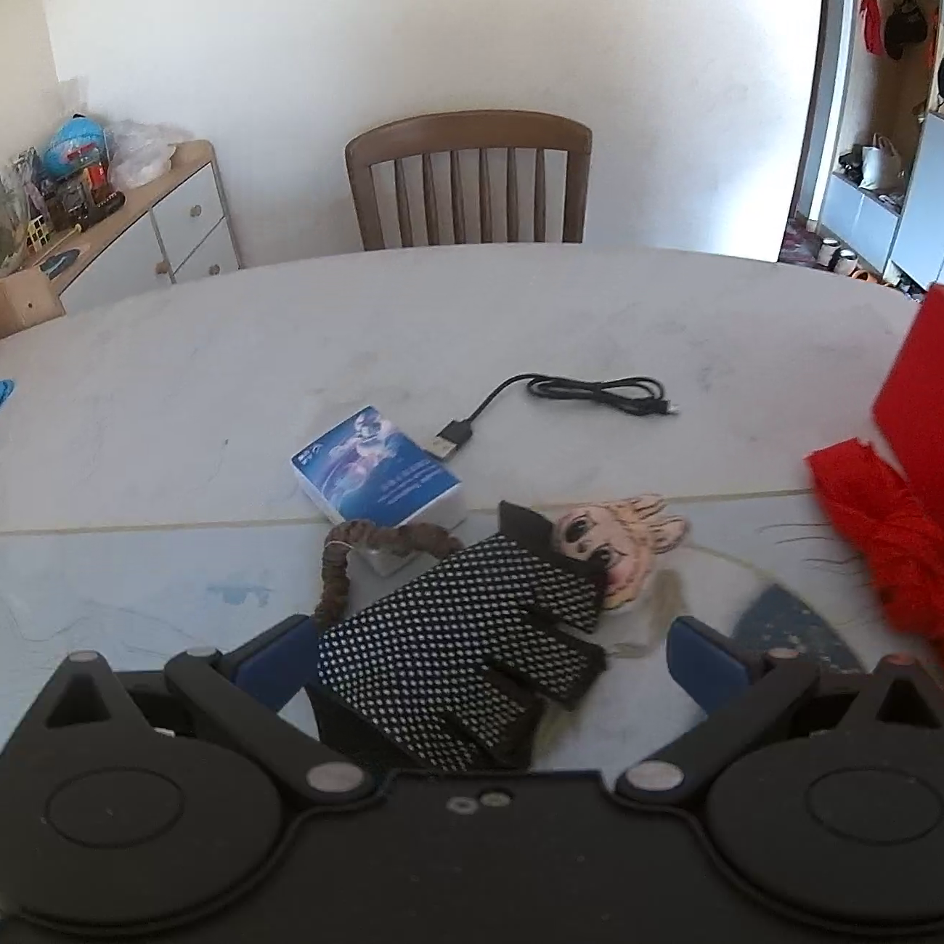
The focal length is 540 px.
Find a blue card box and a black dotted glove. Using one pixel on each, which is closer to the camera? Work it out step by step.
Blue card box: pixel (378, 476), depth ≈ 24.0 cm
Black dotted glove: pixel (468, 657), depth ≈ 19.5 cm
Compare the depths: 19.5 < 24.0
Closer to the camera: black dotted glove
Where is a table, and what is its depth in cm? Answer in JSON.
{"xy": [217, 378], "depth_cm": 34.1}
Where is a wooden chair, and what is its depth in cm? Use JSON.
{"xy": [470, 133], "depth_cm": 82.2}
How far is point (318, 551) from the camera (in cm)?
24.7
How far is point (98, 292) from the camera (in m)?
0.545
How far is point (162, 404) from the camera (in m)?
0.326
